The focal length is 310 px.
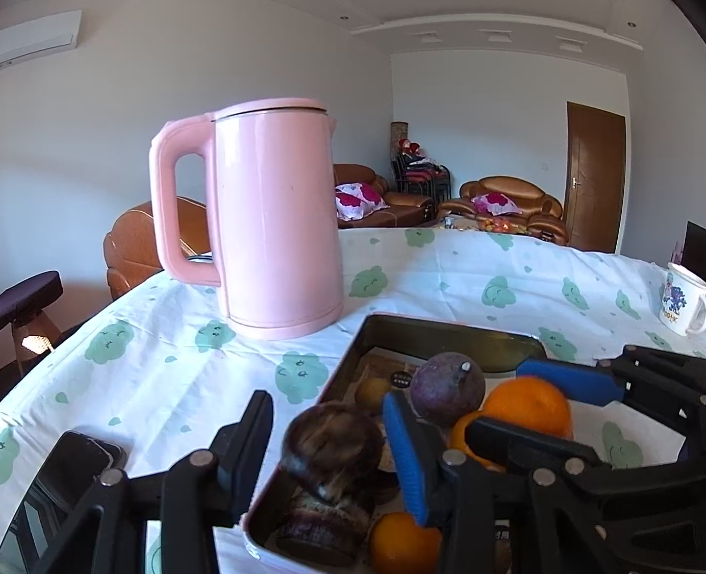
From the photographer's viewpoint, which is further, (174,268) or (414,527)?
(174,268)

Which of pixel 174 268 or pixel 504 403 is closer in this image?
pixel 504 403

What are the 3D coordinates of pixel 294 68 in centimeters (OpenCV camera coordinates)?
(-55.4, -233.7, 266.5)

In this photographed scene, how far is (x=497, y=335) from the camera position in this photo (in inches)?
8.96

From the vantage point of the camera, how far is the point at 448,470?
0.069 m

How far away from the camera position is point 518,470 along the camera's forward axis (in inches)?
3.13

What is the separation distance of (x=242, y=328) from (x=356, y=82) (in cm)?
423.5

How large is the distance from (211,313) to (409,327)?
232 millimetres

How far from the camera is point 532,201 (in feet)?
10.716

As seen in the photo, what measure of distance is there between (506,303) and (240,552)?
15.14 inches

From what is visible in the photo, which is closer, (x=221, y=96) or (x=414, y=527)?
(x=414, y=527)

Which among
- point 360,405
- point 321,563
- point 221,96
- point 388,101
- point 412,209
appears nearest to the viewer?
point 321,563

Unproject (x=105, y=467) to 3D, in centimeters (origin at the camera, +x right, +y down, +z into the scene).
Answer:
(-16.1, 11.5, 13.0)

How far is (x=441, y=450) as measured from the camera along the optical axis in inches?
3.11

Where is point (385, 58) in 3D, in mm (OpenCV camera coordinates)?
(583, -3551, 3862)

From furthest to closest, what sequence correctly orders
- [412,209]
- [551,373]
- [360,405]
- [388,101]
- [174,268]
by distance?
[388,101], [412,209], [174,268], [360,405], [551,373]

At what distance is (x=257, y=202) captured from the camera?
262 millimetres

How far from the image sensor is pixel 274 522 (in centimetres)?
10.4

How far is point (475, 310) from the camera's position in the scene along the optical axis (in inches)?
13.94

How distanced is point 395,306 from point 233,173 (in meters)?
0.223

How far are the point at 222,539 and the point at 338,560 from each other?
0.220ft

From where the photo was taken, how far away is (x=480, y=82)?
135.21 inches

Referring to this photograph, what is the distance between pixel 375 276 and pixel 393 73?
16.373 ft
